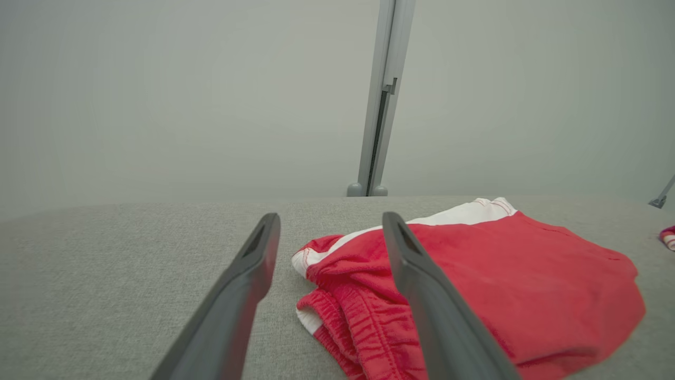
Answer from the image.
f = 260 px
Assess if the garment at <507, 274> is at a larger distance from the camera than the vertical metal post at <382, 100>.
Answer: no
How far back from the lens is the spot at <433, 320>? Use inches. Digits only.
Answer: 2.5
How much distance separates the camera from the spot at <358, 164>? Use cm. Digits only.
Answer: 68.7
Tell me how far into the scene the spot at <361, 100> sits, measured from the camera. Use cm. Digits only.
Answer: 60.2
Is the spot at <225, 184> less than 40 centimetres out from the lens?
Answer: no
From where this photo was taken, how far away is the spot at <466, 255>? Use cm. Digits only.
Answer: 23.3
